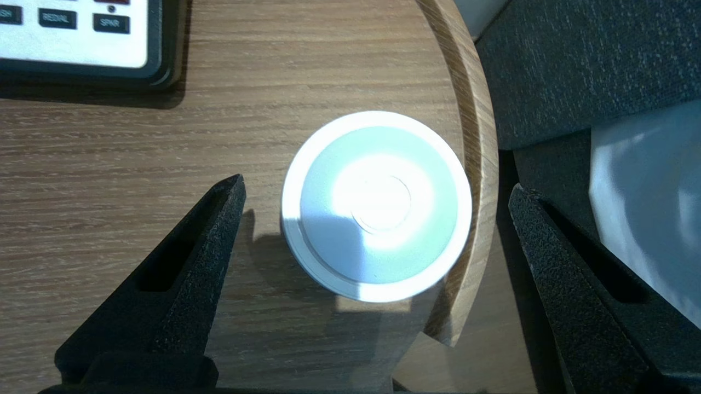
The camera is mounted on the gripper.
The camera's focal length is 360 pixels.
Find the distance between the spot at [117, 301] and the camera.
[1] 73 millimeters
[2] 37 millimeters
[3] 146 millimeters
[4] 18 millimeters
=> [1] 73 millimeters
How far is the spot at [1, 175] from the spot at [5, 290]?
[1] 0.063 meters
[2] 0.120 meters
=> [1] 0.063 meters
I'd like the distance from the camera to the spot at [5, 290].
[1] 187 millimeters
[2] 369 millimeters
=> [1] 187 millimeters
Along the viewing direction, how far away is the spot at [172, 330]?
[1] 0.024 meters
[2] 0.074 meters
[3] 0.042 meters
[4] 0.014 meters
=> [2] 0.074 meters
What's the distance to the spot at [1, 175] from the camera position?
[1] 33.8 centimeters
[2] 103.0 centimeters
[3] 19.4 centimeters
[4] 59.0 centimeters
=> [3] 19.4 centimeters
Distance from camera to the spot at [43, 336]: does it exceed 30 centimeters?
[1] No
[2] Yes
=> [1] No
